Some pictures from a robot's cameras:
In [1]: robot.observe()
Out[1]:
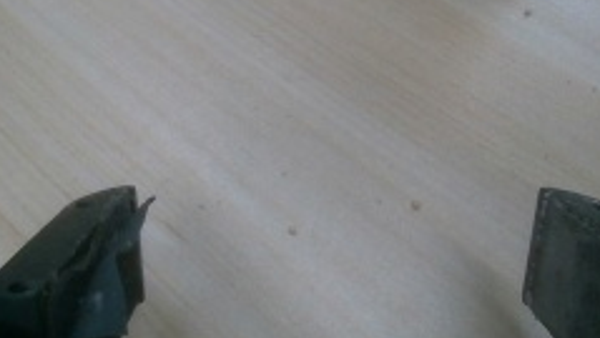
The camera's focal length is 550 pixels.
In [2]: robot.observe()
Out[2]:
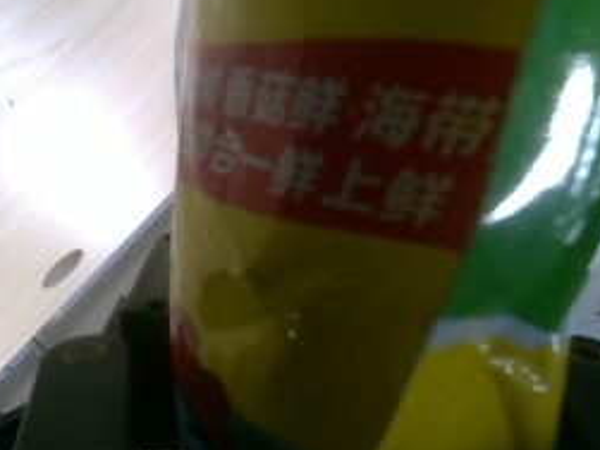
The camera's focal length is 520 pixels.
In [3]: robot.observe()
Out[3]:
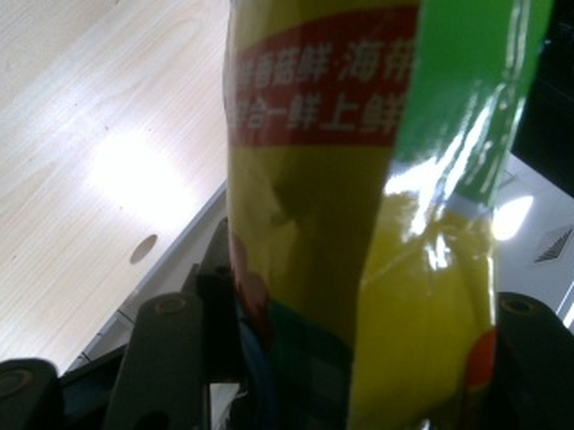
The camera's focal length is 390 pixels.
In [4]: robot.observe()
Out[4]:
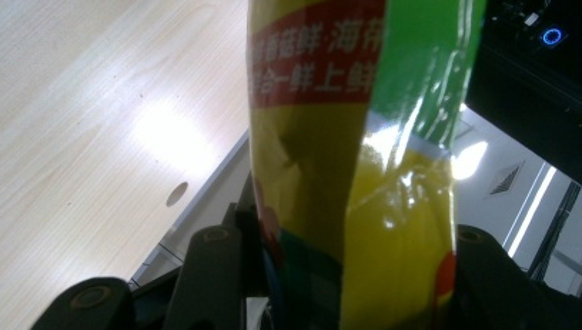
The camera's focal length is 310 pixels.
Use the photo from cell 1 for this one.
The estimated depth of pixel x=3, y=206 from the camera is 12.3 centimetres.
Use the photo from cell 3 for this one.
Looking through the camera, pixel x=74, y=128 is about 27.5 centimetres away.
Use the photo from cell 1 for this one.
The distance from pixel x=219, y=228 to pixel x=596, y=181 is 8.9 centimetres.
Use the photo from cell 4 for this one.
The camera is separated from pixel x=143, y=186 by 40.7 centimetres.
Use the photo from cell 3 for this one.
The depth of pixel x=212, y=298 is 8.0 centimetres.
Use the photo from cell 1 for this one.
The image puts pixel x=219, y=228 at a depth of 12.3 centimetres.
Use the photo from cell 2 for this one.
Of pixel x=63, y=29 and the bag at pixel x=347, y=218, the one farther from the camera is pixel x=63, y=29.
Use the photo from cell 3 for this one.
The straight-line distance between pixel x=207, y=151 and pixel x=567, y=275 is 282.8 centimetres.
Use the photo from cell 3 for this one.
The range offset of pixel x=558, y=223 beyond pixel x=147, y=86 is 231.4 centimetres.
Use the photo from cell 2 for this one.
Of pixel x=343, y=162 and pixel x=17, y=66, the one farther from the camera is pixel x=17, y=66.
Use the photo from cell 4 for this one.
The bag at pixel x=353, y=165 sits 5.2 centimetres from the camera.
